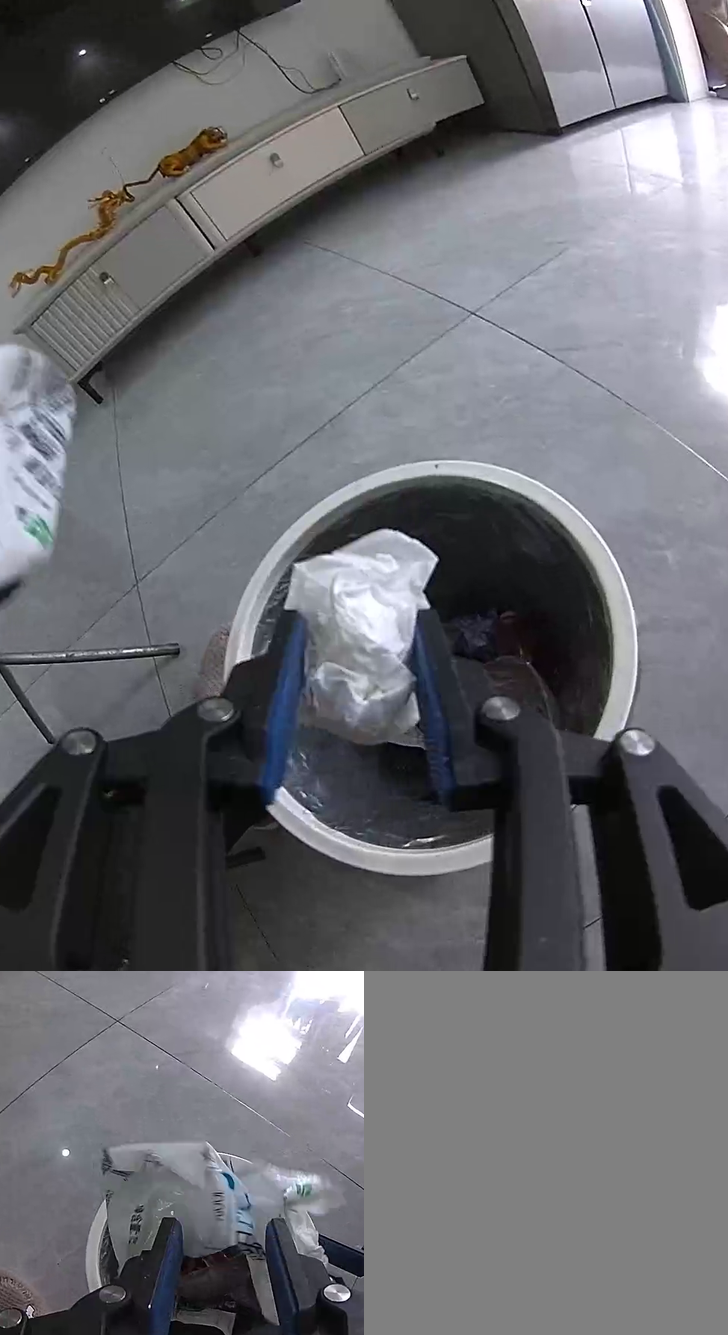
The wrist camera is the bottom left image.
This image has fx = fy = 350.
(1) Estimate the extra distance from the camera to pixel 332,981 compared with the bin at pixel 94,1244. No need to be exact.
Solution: About 31in.
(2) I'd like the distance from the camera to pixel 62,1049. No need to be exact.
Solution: About 30in.
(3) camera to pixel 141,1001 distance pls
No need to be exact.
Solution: About 35in.
